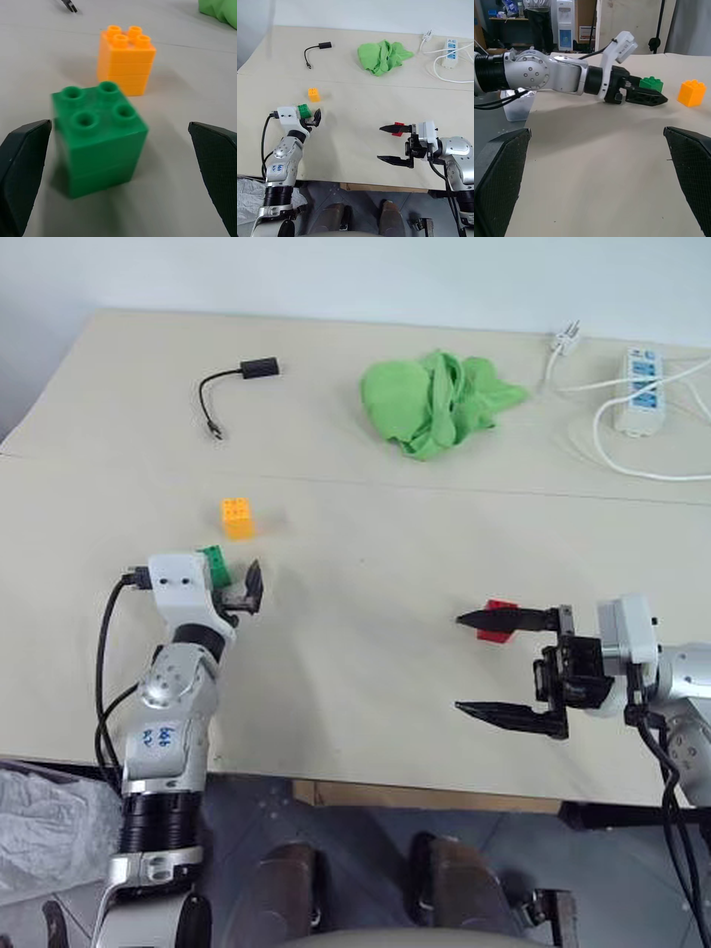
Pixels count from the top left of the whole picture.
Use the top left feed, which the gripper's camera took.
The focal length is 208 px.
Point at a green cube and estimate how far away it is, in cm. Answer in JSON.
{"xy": [99, 138], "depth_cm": 8.0}
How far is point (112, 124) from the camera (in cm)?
8.7
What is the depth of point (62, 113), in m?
0.089
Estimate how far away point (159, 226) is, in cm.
9.3
